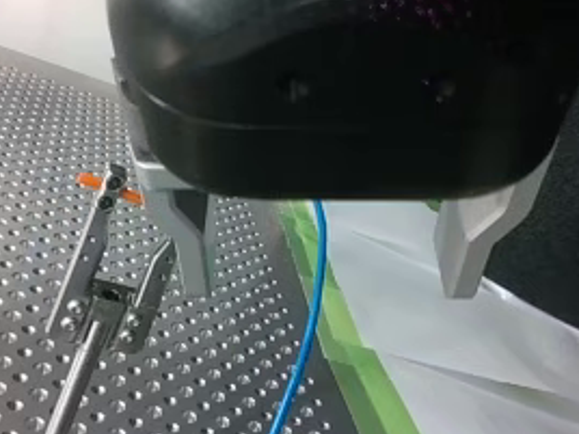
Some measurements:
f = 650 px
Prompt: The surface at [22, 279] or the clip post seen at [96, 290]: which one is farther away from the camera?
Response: the surface at [22, 279]

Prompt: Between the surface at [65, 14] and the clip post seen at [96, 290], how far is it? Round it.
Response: roughly 43 inches

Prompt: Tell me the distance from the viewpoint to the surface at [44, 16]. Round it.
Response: roughly 46 inches

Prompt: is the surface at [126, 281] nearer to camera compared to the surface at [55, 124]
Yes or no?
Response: yes

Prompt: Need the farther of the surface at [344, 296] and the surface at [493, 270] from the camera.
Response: the surface at [493, 270]

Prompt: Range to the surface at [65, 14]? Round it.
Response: roughly 46 inches

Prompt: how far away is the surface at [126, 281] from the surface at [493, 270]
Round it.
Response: roughly 22 inches

